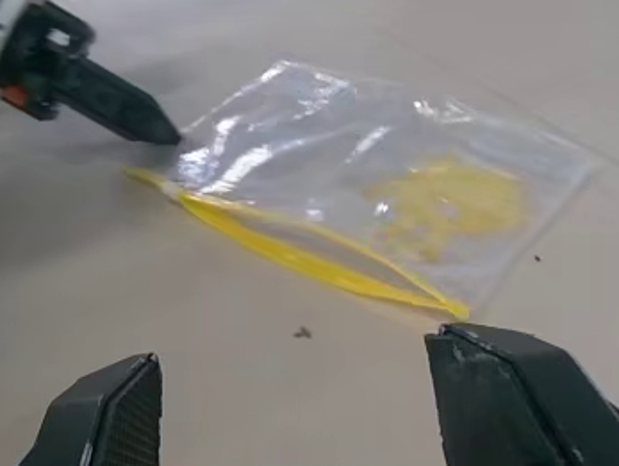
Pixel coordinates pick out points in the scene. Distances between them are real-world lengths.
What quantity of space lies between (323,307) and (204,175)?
0.12 m

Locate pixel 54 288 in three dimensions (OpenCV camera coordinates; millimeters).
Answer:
(-122, 26, 329)

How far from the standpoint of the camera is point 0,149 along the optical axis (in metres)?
0.42

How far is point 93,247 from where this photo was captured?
0.35 metres

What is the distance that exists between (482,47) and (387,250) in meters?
0.21

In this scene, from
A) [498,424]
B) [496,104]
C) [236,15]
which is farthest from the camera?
[236,15]

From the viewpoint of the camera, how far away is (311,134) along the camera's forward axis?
41.6 cm

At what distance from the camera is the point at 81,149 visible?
42.0 centimetres

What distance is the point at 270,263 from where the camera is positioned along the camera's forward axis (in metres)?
0.34

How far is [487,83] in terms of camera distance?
44.8 cm

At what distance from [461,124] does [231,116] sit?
0.13 metres

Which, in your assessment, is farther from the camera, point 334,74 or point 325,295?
point 334,74

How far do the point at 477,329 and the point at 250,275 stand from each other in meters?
0.24

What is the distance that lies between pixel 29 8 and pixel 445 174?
0.764 feet

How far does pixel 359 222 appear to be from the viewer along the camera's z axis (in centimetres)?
35.5

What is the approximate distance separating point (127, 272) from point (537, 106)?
0.815ft

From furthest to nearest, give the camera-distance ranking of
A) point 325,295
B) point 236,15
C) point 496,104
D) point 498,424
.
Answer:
point 236,15 > point 496,104 > point 325,295 > point 498,424

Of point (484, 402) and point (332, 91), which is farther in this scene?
point (332, 91)

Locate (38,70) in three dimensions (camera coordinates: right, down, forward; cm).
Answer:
(-14.7, -8.8, 37.9)

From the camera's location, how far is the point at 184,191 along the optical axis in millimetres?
382

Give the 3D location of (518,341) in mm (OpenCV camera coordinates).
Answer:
(24, 13, 84)

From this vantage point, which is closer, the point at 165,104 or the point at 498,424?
the point at 498,424

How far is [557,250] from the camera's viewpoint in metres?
0.33
